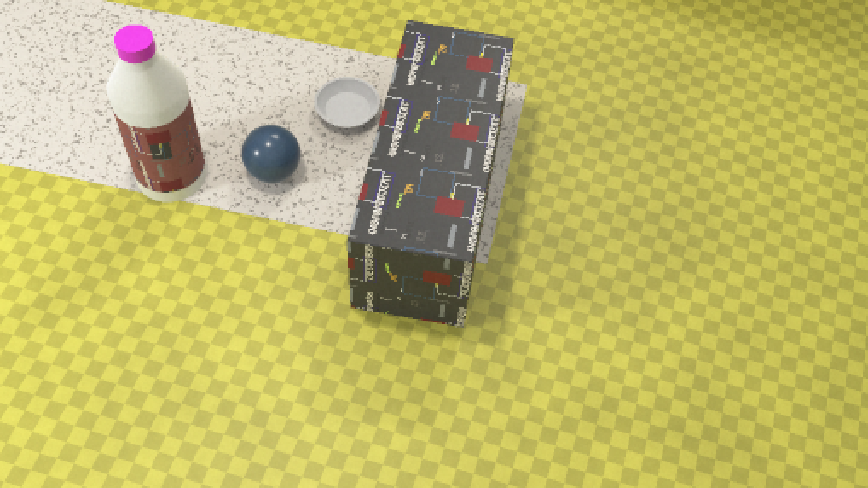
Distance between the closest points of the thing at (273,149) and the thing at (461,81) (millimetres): 76
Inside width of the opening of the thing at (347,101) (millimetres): 58
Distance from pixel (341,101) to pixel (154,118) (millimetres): 221
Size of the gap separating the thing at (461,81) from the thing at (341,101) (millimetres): 20
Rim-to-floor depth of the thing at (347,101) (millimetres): 11
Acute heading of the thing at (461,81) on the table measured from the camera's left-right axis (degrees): 80
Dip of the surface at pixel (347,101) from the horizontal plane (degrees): 1
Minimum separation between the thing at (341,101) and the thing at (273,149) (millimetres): 43
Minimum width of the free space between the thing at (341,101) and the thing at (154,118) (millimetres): 116
